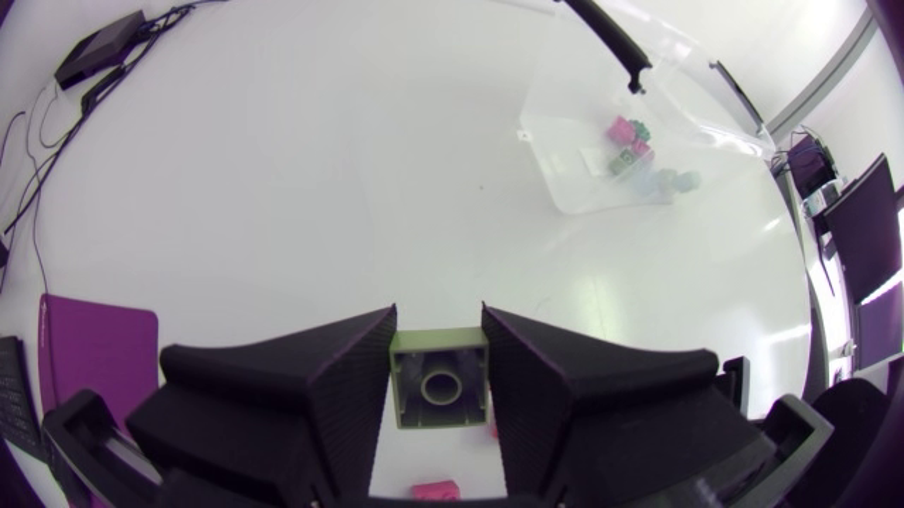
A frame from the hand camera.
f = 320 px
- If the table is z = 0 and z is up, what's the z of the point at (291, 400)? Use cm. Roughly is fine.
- 20cm
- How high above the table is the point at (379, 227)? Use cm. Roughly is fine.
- 0cm
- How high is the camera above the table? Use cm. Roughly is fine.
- 25cm
